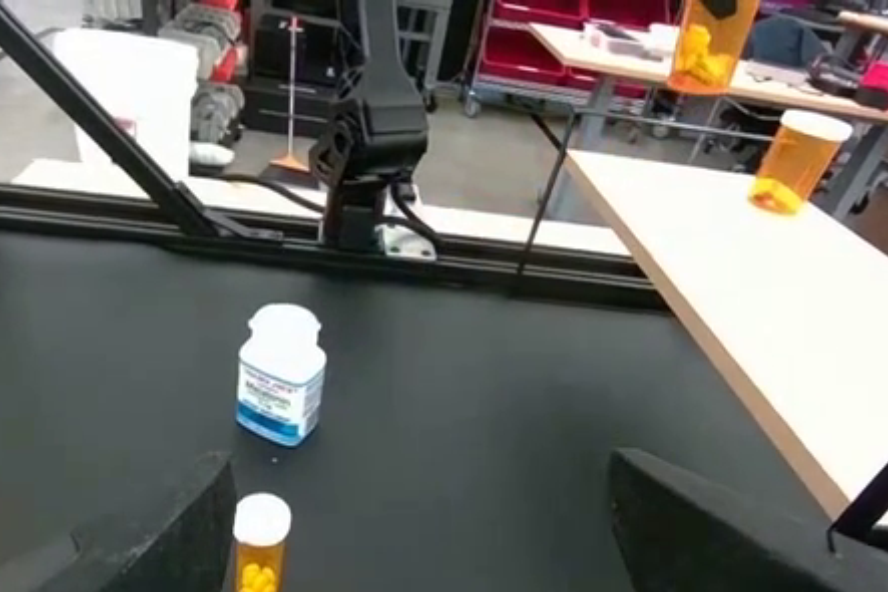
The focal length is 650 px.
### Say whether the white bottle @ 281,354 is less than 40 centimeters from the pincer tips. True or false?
true

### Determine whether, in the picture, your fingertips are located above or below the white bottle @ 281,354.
below

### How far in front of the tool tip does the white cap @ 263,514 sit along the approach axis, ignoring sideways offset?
~16.5 centimeters

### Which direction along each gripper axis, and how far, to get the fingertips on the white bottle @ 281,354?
left: 5.7 centimeters; down: 7.6 centimeters; forward: 27.2 centimeters

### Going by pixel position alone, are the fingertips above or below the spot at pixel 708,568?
above

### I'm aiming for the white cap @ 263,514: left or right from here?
left

